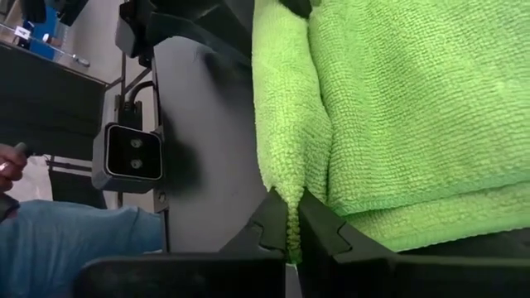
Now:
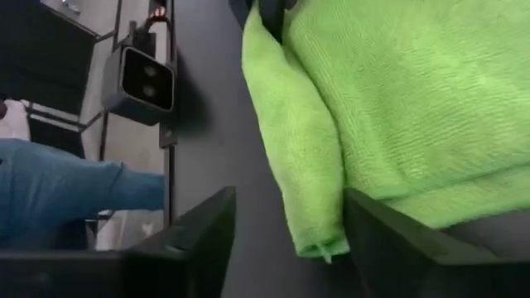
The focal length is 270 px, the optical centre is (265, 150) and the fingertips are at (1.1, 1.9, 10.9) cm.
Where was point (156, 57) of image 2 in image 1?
[143, 127]
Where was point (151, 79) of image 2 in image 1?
[138, 151]
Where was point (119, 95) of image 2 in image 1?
[105, 176]
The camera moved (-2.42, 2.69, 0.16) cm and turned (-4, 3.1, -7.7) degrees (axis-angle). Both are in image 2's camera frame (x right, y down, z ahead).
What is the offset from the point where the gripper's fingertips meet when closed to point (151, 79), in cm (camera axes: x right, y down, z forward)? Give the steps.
Match in image 1: (138, 151)
Lens distortion: small
Without the rotation = (138, 151) rotated by (4, -3.1, 7.7) degrees = (121, 113)
Disparity in y = 113 − 79 = 34 px
Pixels from centre = 113 − 150 = -37 px
Depth = (focal length × move down − pixels from centre × move ahead) / disparity = (270 × 2.69 − (-37) × 0.16) / 34 = (726.3 − (-5.92)) / 34 = 732.22 / 34 = 21.5 cm
Right of the camera = (x − centre x) × depth / focal length = (151 − 265) × 21.5 / 270 = -9.1 cm
Down from the camera = (y − centre y) × depth / focal length = (79 − 150) × 21.5 / 270 = -5.7 cm
From the fingertips = (right, down, depth) − fingertips = (-9.1, -5.7, 21.5) − (1.1, 1.9, 10.9) = (-10.2, -7.6, 10.6) cm
Between the fingers? no
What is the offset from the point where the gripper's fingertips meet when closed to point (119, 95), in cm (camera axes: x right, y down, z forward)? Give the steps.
Match in image 1: (105, 176)
Lens distortion: small
Without the rotation = (105, 176) rotated by (4, -3.1, 7.7) degrees = (84, 134)
Disparity in y = 134 − 95 = 39 px
Pixels from centre = 134 − 150 = -16 px
Depth = (focal length × move down − pixels from centre × move ahead) / disparity = (270 × 2.69 − (-16) × 0.16) / 39 = (726.3 − (-2.56)) / 39 = 728.86 / 39 = 18.7 cm
Right of the camera = (x − centre x) × depth / focal length = (119 − 265) × 18.7 / 270 = -10.1 cm
Down from the camera = (y − centre y) × depth / focal length = (95 − 150) × 18.7 / 270 = -3.8 cm
From the fingertips = (right, down, depth) − fingertips = (-10.1, -3.8, 18.7) − (1.1, 1.9, 10.9) = (-11.2, -5.7, 7.8) cm
Between the fingers? no
